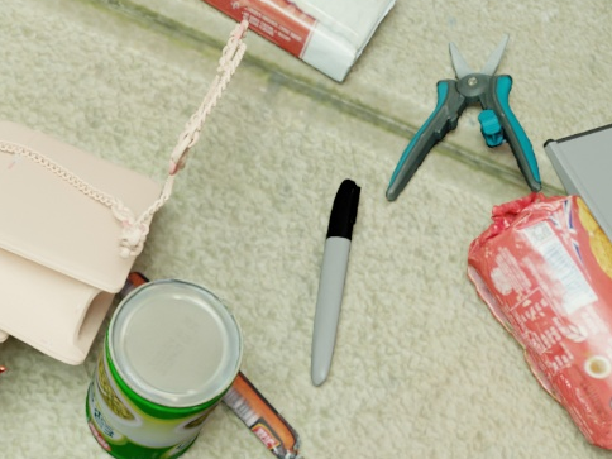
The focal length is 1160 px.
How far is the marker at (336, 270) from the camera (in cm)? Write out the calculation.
Opposite edges: (349, 179), (313, 385)
True span across the view ~ 12.5 cm
Span in the image = sqrt((349 - 313)**2 + (385 - 179)**2) = 209 px
Distance from the camera = focal length * true span / span in the image = 1160 * 12.5 / 209 = 69.4 cm
